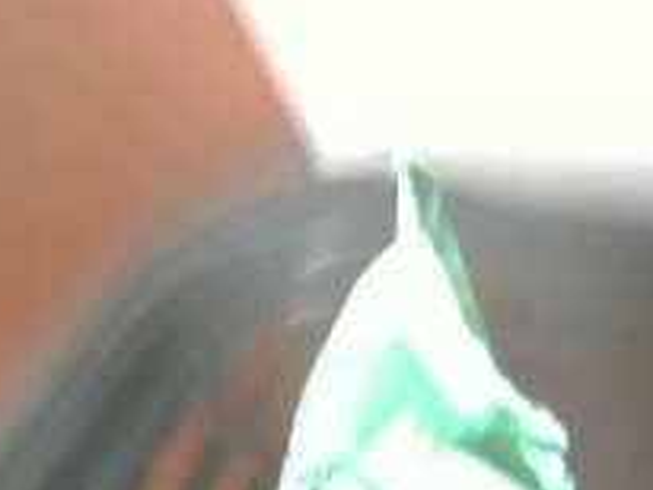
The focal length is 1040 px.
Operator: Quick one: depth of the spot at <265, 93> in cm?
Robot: 53.6 centimetres.
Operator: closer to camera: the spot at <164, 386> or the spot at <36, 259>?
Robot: The spot at <164, 386>.
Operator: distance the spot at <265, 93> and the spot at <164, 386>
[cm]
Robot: 29.1 centimetres.
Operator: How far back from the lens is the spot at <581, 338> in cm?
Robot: 26.3 centimetres.
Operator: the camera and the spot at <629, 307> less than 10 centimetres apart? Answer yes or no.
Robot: No.
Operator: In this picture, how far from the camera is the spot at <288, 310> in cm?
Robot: 28.4 centimetres.
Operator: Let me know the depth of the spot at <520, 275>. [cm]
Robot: 25.9 centimetres.
